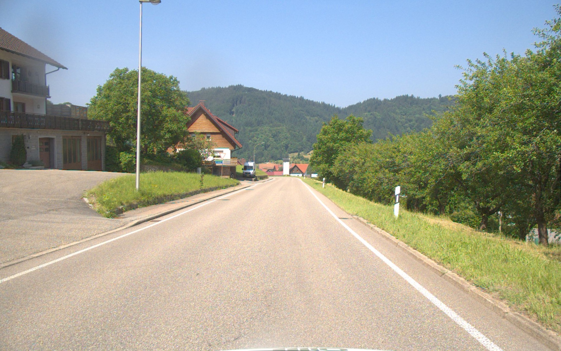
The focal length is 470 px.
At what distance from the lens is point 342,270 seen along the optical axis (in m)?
7.52

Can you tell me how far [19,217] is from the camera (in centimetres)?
1334

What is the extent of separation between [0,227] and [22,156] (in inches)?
1030

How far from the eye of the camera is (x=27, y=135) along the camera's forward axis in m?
37.3

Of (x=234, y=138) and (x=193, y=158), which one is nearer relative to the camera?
(x=193, y=158)

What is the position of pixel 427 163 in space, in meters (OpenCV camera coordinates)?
(5.81, -0.36, 19.29)

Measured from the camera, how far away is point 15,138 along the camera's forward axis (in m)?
36.0

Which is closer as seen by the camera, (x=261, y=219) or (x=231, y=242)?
(x=231, y=242)

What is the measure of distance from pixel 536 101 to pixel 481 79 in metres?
3.61

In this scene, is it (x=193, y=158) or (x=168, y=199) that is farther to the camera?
(x=193, y=158)

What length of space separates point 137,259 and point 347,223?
780 cm

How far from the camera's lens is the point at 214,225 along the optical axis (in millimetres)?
14011

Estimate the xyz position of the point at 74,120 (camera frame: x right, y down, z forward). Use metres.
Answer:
(-19.48, -4.54, 43.60)

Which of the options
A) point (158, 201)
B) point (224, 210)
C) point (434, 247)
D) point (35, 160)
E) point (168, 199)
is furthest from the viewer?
point (35, 160)

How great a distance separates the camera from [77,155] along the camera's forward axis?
152 ft

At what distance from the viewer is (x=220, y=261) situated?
8386 mm

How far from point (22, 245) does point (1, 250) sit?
1.83 ft

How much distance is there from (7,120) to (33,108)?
226 inches

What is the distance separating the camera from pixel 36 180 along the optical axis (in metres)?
21.1

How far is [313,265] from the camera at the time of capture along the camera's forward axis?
7.95 meters

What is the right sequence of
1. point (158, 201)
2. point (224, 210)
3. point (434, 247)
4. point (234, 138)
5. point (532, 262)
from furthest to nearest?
1. point (234, 138)
2. point (158, 201)
3. point (224, 210)
4. point (434, 247)
5. point (532, 262)

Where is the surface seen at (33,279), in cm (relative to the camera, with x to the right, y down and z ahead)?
(-370, 150, 695)

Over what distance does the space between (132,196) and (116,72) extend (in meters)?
38.0
